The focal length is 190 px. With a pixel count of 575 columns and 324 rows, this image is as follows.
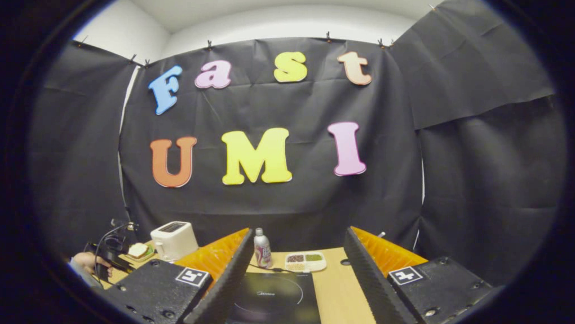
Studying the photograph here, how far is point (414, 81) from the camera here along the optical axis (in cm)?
80.7

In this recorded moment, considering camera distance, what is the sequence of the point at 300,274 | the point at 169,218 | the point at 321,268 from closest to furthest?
the point at 300,274
the point at 321,268
the point at 169,218

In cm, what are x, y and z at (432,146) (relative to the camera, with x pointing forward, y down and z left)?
(73.7, -9.4, -77.6)

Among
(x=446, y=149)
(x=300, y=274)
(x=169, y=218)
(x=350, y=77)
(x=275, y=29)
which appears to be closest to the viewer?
(x=300, y=274)

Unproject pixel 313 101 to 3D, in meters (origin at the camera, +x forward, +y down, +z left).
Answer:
(0.960, -0.385, -0.145)

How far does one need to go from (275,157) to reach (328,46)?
987 millimetres

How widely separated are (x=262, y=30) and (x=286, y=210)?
1.53 metres

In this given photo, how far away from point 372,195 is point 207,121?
3.325 feet

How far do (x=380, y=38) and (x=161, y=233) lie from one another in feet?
6.85

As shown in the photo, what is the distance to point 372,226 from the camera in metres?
0.84

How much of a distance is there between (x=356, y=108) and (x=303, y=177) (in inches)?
20.67

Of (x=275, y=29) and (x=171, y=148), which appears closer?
(x=171, y=148)

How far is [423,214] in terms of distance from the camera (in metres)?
0.79

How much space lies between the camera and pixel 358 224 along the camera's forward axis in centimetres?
85.7

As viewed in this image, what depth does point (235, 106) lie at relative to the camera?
96.5cm

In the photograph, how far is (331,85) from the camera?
0.95m

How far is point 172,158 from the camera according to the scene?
0.89 metres

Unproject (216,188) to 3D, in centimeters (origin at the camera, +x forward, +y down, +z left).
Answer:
(90.7, 16.3, 38.1)

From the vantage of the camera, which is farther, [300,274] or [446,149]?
[446,149]

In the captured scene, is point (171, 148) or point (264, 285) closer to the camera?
point (264, 285)

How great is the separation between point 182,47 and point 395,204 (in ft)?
7.65

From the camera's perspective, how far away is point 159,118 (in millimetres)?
921

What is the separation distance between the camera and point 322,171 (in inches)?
35.41
